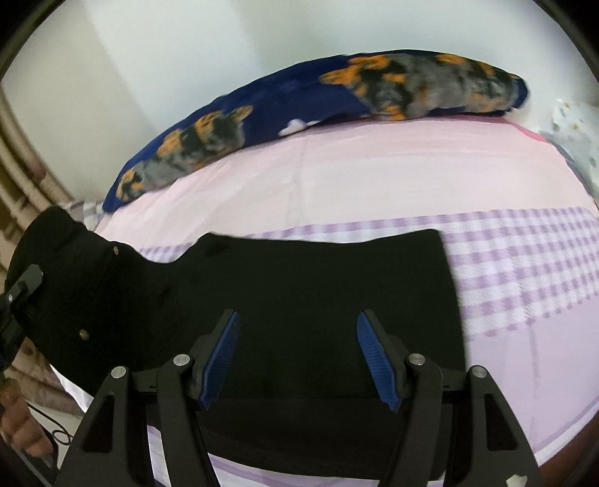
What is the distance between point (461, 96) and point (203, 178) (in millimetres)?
523

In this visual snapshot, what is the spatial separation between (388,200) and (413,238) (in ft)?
0.221

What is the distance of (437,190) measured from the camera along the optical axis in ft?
0.785

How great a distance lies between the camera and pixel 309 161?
0.336 m

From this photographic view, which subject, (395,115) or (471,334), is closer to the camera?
(471,334)

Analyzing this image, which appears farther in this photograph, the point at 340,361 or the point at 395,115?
the point at 395,115

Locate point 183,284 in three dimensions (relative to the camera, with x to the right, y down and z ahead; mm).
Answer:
(-137, 36, 248)

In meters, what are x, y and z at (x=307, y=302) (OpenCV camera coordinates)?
(0.007, 0.041, 0.195)

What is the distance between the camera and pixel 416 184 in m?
0.253

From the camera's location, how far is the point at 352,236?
238mm

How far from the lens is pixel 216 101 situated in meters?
0.377

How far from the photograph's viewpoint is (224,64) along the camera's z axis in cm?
37.2

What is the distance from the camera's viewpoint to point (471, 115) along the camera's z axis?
1.035ft

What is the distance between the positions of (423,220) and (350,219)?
8.2 centimetres

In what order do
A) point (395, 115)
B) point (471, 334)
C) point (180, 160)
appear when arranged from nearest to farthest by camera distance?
point (471, 334) → point (395, 115) → point (180, 160)

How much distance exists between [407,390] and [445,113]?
47.2cm

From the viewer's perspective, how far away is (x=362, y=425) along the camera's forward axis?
12.0 cm

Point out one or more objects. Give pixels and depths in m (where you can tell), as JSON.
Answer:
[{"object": "sheet", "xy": [524, 262]}, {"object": "pants", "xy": [318, 292], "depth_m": 0.198}]
